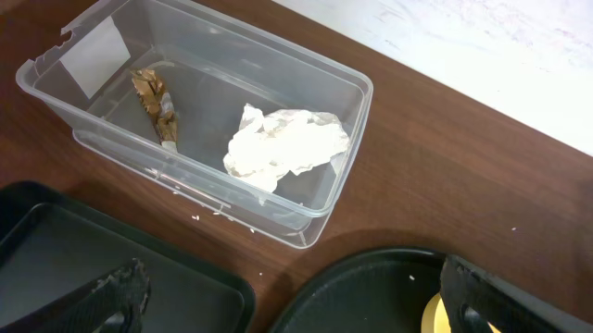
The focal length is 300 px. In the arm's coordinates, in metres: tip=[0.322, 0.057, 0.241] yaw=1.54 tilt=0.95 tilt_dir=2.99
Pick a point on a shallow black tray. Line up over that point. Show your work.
Shallow black tray: pixel (65, 243)
Spot straight below the gripper: (255, 307)
Offset right in the picture: about -0.200 m
Offset up in the picture: about 0.057 m
Picture right, in the arm's axes = (cos(yaw), sin(yaw)) = (cos(1.54), sin(1.54)) = (0.031, 1.000)
Picture up, in the arm's axes = (-sin(yaw), cos(yaw)) = (-1.000, 0.031)
Move = offset right * picture right + offset up * picture up = -0.200 * (0.031, 1.000) + 0.057 * (-1.000, 0.031) = (-0.063, -0.198) m
Target = tip + move = (0.322, 0.057) + (-0.063, -0.198) = (0.259, -0.141) m
Distance to move = sqrt((-0.063)^2 + (-0.198)^2) = 0.208 m
Lined up before moving (within 0.02 m)? 0.208 >= 0.02, so no
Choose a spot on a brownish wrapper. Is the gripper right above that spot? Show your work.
Brownish wrapper: pixel (151, 89)
Spot straight below the gripper: (255, 307)
Offset right in the picture: about -0.154 m
Offset up in the picture: about 0.253 m
Picture right, in the arm's axes = (cos(yaw), sin(yaw)) = (cos(1.54), sin(1.54)) = (0.031, 1.000)
Picture up, in the arm's axes = (-sin(yaw), cos(yaw)) = (-1.000, 0.031)
Move = offset right * picture right + offset up * picture up = -0.154 * (0.031, 1.000) + 0.253 * (-1.000, 0.031) = (-0.258, -0.146) m
Target = tip + move = (0.322, 0.057) + (-0.258, -0.146) = (0.064, -0.089) m
Distance to move = sqrt((-0.258)^2 + (-0.146)^2) = 0.296 m
Lined up (within 0.02 m)? 0.296 >= 0.02, so no
